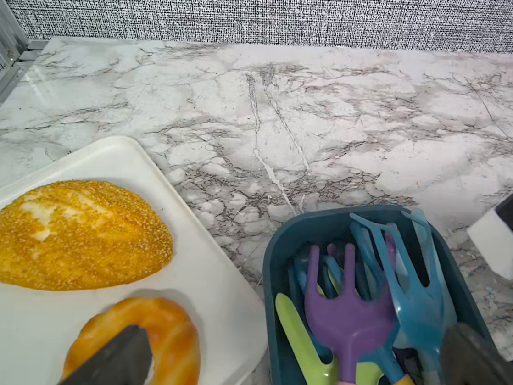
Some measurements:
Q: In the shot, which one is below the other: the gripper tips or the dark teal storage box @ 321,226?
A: the gripper tips
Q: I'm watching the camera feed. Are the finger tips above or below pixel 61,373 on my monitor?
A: above
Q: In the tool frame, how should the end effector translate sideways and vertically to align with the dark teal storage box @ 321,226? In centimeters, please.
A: right by 3.0 cm / down by 8.9 cm
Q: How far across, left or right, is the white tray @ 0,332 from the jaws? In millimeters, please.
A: left by 244 mm
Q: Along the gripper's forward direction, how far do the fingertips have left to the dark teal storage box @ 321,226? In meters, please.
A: roughly 0.168 m
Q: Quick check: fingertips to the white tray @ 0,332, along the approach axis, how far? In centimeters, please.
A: roughly 11.0 cm
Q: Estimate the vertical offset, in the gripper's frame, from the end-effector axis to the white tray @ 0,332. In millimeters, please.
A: down by 147 mm
